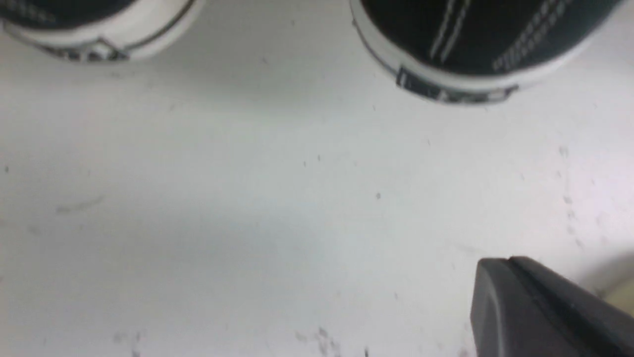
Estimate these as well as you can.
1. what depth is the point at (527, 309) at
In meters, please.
roughly 0.090 meters
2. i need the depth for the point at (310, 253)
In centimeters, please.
roughly 20.4 centimeters
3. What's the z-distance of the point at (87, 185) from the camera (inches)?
roughly 8.4 inches
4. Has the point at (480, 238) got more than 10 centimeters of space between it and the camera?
yes
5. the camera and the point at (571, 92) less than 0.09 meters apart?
no
